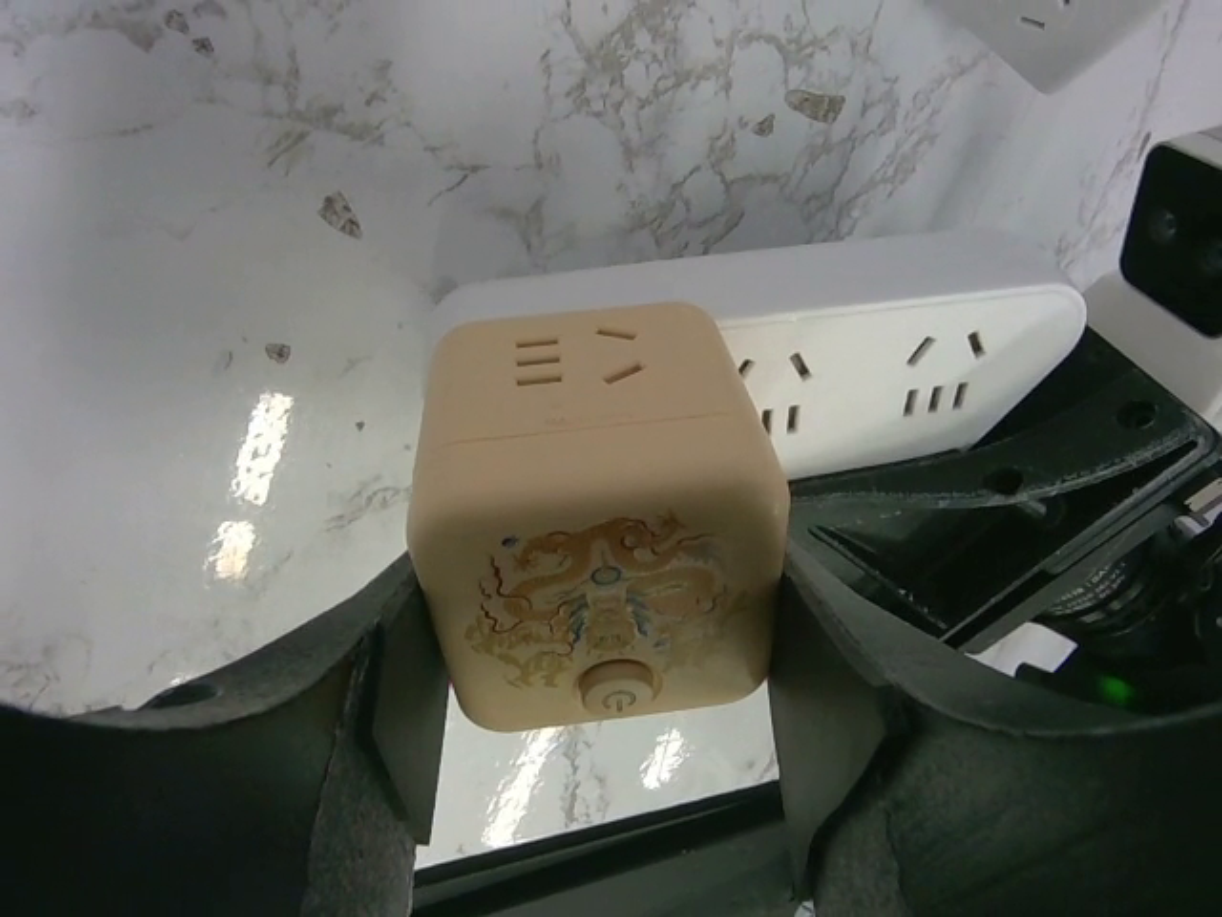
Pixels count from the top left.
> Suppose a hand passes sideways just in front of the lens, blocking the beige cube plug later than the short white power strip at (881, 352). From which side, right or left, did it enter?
Right.
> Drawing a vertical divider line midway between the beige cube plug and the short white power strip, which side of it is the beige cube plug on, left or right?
Left.
